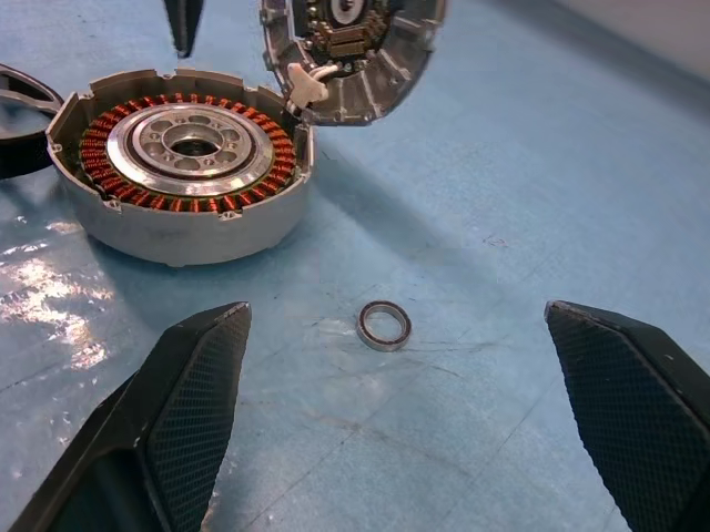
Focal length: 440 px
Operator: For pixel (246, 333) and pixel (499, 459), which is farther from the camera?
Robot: pixel (499, 459)
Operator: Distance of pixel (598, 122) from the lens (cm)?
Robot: 34.4cm
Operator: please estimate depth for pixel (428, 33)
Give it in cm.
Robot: 14.3cm
